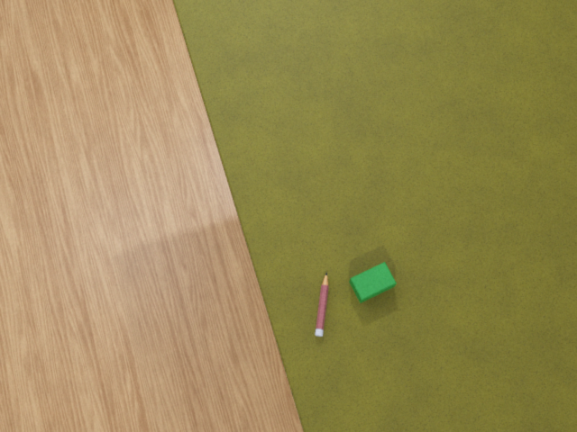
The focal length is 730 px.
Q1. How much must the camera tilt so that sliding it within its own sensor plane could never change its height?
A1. About 18°.

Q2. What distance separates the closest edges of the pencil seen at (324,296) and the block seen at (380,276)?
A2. About 3 cm.

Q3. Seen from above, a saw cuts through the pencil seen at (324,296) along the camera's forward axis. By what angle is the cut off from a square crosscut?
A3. About 82°.

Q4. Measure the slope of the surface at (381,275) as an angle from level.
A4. About 0°.

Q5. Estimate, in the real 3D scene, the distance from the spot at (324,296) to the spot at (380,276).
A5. About 8 cm.

